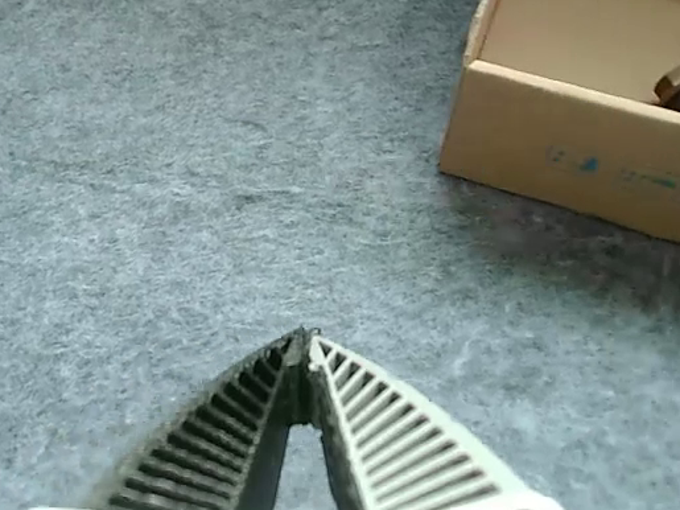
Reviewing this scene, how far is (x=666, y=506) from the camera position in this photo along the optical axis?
162 mm

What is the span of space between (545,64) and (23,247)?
205mm

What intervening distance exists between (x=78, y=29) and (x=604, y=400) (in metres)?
0.244

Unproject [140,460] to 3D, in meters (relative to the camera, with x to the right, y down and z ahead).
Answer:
(-0.028, 0.029, 0.086)

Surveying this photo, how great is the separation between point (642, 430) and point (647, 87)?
0.134m

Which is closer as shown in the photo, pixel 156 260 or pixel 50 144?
pixel 156 260

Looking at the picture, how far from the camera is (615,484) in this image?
165mm

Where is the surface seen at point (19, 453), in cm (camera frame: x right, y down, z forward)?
(-9.1, 5.6, 17.0)

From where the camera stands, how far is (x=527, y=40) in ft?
0.799

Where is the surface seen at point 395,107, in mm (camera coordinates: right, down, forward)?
(21, -57, 230)

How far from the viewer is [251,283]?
0.638 ft

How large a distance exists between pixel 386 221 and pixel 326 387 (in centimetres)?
10.5

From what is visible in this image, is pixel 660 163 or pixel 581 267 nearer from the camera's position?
pixel 660 163

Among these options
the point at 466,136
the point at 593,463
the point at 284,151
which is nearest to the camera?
the point at 593,463

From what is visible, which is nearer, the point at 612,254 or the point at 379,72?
the point at 612,254

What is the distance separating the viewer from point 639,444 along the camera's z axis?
17.0cm

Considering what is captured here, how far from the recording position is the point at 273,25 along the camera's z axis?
252mm

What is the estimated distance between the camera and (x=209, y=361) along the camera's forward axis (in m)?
0.182

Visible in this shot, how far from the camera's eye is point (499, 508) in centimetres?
7.4

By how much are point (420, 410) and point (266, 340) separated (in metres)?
0.096

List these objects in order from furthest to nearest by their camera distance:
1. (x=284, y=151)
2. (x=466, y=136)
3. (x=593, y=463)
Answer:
(x=284, y=151), (x=466, y=136), (x=593, y=463)

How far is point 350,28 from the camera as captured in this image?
0.252m

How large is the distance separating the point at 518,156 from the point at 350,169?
0.193ft
